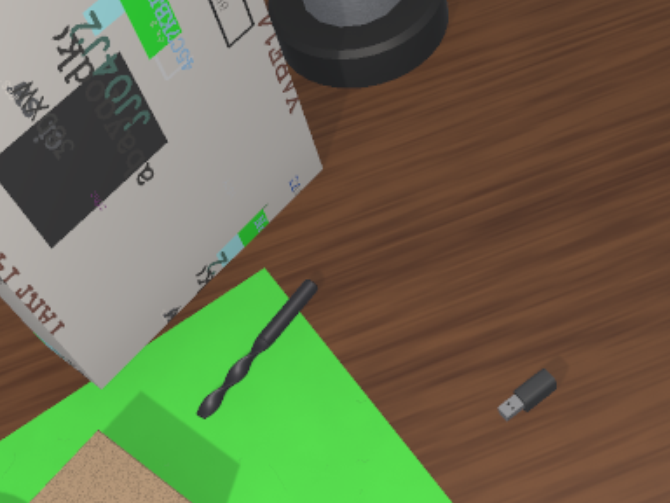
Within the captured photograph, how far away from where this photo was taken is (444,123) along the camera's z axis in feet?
2.230

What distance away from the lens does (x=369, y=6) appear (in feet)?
2.248

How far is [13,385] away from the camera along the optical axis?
0.634 meters

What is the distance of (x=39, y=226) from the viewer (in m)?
0.524

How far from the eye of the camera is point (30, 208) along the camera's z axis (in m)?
0.515

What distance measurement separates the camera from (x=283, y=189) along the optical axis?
0.657m

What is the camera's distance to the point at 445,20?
71.7cm

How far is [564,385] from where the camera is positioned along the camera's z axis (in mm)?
557

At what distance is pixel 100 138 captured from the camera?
0.526m
